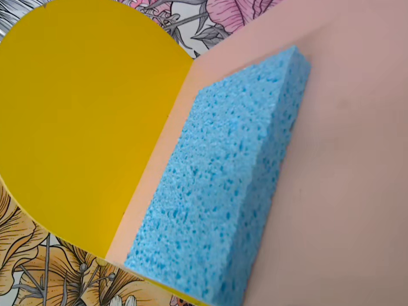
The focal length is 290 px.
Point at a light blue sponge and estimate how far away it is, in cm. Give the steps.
Location: (215, 180)
Edges: (179, 291), (284, 50)
Apparent size = sqrt((284 - 179)^2 + (291 - 50)^2) = 263 px
Actual size ≈ 11.7 cm
Depth = focal length * actual size / apparent size = 290 * 11.7 / 263 = 12.9 cm
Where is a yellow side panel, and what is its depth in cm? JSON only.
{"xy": [72, 122], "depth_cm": 22.3}
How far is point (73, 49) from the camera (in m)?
0.23
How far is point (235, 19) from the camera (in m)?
0.37
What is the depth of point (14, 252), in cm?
50.1
